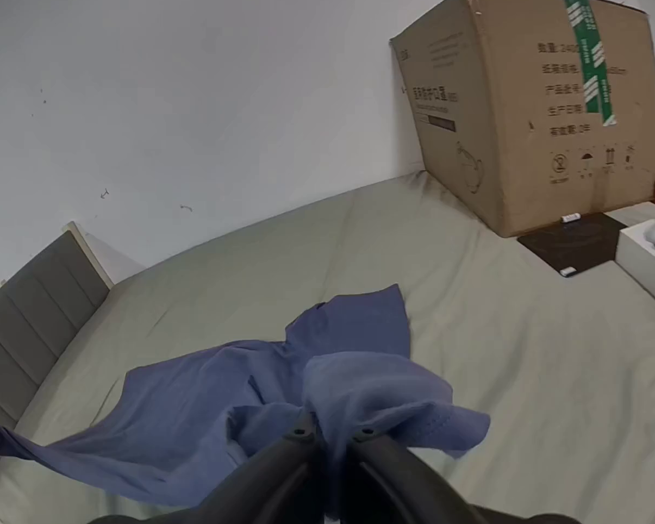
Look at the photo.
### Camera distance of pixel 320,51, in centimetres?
90.5 centimetres

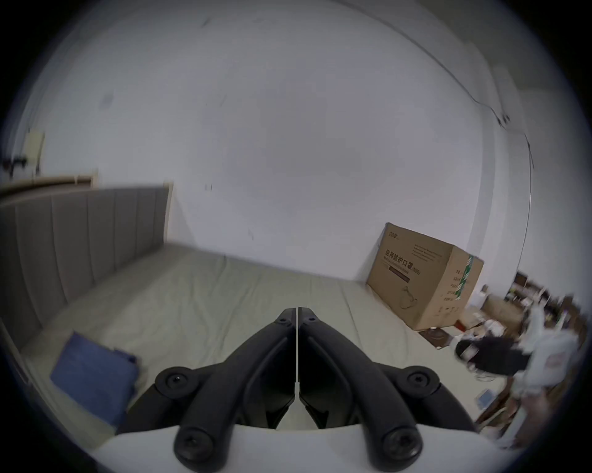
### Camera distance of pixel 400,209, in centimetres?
119.8 centimetres

